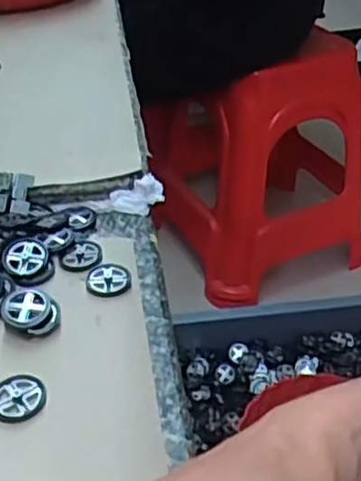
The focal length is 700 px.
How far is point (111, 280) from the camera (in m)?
0.430
